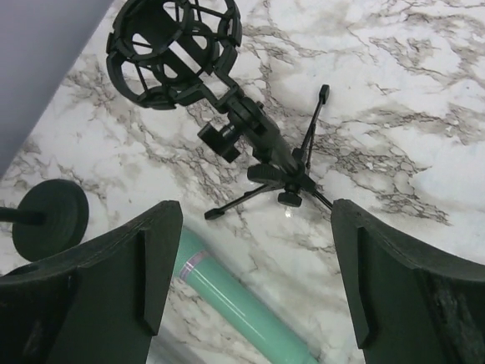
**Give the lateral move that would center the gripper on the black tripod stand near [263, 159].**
Right 3 mm

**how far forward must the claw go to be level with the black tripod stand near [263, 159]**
55 mm

